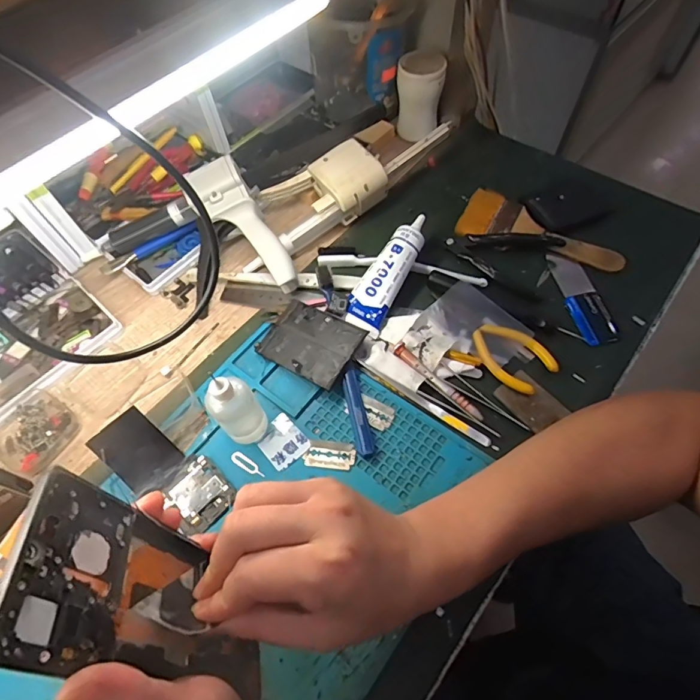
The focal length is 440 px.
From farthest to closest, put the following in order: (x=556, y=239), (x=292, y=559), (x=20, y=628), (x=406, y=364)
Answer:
1. (x=556, y=239)
2. (x=406, y=364)
3. (x=292, y=559)
4. (x=20, y=628)

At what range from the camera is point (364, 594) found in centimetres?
21.5

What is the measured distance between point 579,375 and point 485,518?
0.185 metres

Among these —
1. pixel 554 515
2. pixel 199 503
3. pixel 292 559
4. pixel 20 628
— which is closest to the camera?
pixel 20 628

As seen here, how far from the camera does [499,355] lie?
39.5cm

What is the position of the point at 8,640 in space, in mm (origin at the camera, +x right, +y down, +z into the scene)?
(-117, 100, 151)

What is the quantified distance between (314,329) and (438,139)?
260 mm

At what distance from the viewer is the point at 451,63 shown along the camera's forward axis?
49.7 centimetres

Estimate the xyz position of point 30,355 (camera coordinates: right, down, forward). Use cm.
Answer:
(-30.8, 0.5, 42.5)

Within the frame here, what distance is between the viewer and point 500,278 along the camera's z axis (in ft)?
1.410

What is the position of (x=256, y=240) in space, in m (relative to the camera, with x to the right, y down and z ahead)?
(-0.091, -0.107, 0.430)

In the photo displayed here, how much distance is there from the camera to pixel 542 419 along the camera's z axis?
36.6cm

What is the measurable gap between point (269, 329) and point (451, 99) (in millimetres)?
365

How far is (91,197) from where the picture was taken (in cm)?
49.2

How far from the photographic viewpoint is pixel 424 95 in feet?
1.647

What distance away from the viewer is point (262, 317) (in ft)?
1.414

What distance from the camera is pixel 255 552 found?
0.212 metres

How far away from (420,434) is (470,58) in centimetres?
37.4

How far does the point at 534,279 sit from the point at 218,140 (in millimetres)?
393

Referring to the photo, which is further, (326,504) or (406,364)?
(406,364)

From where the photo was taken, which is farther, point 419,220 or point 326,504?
point 419,220

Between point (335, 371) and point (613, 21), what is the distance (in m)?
1.016
